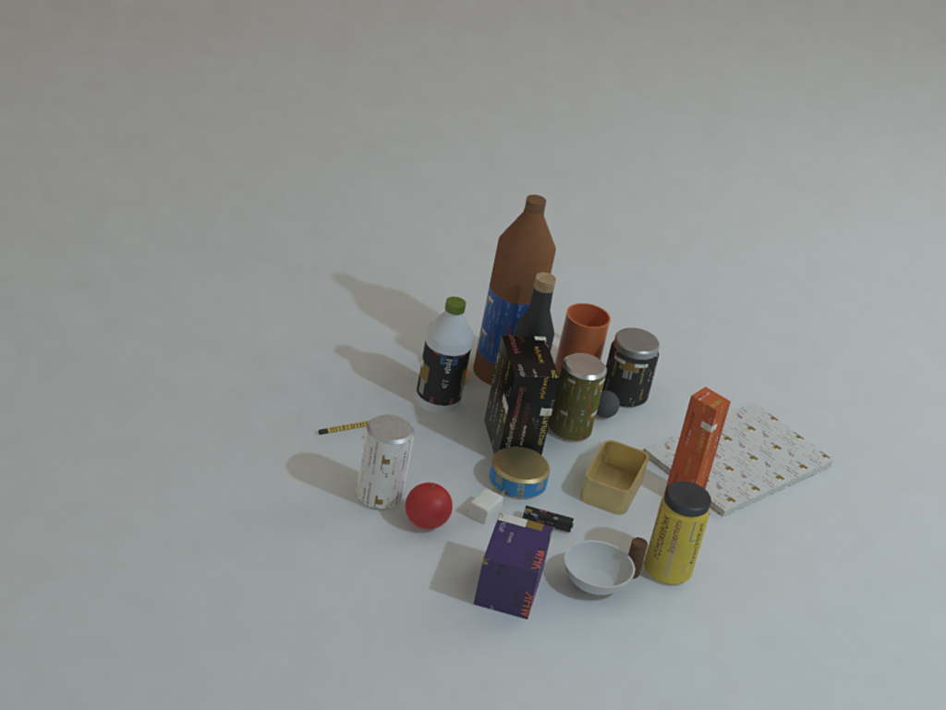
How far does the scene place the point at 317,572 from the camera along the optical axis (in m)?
2.615

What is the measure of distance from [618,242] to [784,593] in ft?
3.019

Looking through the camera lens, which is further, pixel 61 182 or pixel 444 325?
pixel 61 182

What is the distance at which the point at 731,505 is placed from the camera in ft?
9.403

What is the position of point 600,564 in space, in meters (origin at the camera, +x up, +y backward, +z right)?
(-0.288, -2.711, 0.175)

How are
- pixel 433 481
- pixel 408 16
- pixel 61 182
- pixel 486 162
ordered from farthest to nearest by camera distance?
pixel 408 16
pixel 486 162
pixel 61 182
pixel 433 481

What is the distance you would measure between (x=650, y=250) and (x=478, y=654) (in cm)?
113.3

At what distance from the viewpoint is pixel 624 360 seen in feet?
9.849

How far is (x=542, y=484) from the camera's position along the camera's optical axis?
9.241 ft

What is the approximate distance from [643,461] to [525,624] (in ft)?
1.305

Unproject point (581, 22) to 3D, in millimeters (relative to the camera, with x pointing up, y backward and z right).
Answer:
(711, -4223, 232)

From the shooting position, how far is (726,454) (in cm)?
297.0

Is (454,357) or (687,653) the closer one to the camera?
(687,653)

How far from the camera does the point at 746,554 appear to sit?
2.797 meters

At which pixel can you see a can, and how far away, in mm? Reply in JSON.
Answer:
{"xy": [577, 397], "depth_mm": 2902}

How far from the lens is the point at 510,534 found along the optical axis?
2.615m

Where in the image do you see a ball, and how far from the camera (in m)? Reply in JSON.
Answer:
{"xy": [608, 405], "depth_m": 2.990}

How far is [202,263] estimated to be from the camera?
125.79 inches

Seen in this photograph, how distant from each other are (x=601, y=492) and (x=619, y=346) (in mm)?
285
